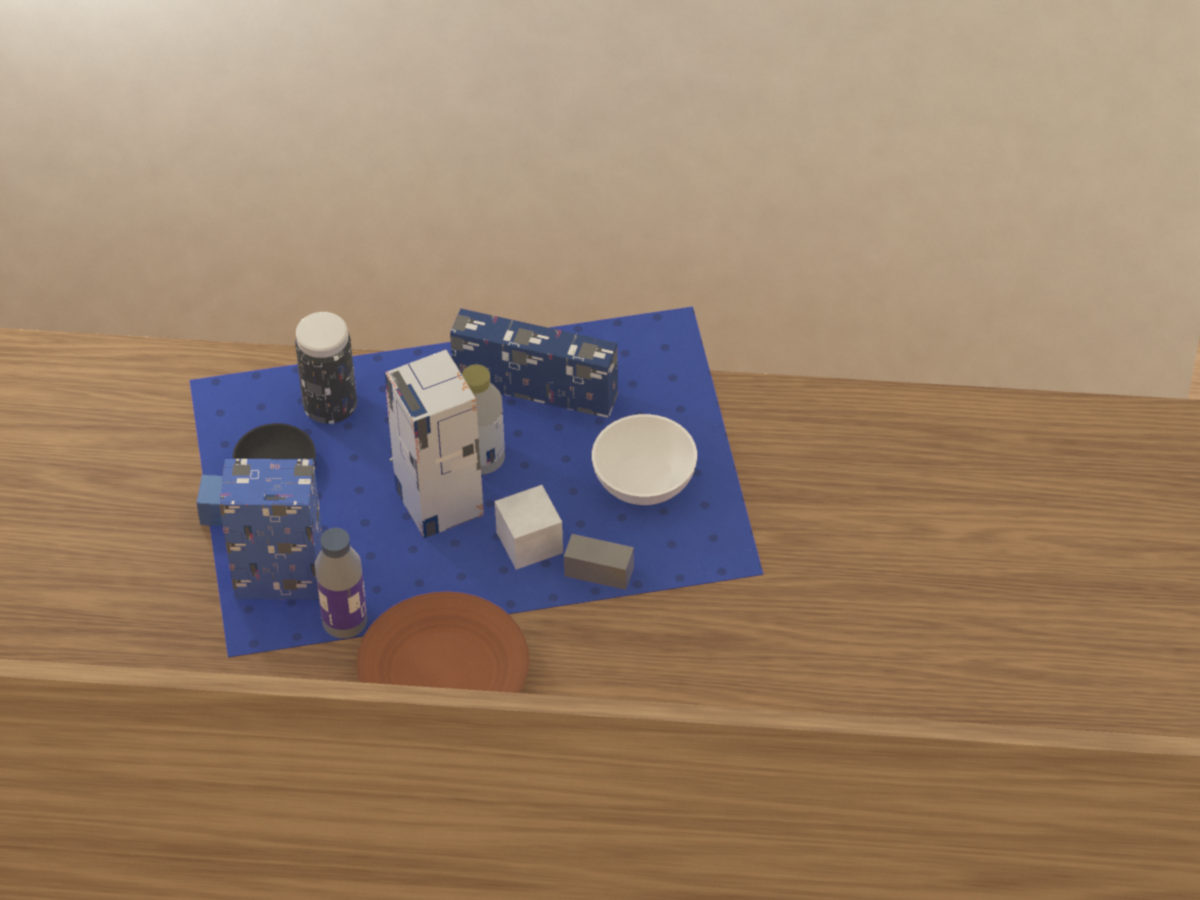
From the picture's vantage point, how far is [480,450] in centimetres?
376.7

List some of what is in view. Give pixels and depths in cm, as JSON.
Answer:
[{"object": "box", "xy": [538, 361], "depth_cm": 380.6}]

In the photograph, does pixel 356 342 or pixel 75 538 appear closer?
pixel 75 538

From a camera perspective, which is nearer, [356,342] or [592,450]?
[592,450]

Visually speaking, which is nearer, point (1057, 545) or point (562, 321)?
point (1057, 545)

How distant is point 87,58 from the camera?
4059mm

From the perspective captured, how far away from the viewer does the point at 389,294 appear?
434.1 centimetres

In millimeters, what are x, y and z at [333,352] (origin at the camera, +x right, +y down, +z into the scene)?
(-290, -106, 3754)

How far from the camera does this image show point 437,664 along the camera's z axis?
11.929ft

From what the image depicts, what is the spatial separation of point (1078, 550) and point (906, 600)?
7.87 inches

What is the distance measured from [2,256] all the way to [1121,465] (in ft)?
4.793

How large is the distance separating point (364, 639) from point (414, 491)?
0.578ft

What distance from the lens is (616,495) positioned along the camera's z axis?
12.266ft

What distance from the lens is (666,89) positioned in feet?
13.164

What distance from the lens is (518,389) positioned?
12.647 feet

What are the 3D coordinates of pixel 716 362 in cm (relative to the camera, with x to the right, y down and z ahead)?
(14.8, -11.1, 438.7)

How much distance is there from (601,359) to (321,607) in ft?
1.384

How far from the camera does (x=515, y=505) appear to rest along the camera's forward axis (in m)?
3.703
